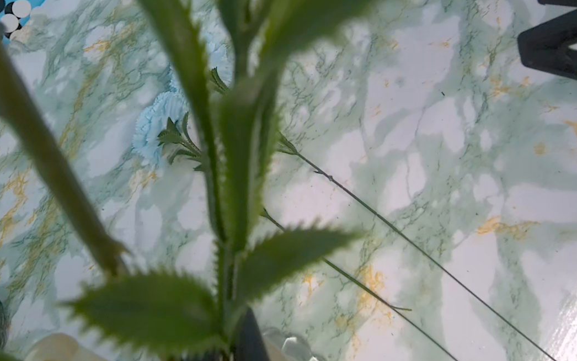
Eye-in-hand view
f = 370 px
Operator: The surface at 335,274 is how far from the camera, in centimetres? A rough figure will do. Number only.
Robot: 33
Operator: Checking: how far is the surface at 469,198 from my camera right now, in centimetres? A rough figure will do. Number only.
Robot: 33
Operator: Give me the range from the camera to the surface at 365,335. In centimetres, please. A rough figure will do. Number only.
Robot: 32
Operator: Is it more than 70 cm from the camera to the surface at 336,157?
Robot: No.
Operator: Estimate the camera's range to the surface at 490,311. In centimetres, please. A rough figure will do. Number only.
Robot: 32
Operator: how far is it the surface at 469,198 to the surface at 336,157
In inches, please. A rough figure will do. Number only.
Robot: 4
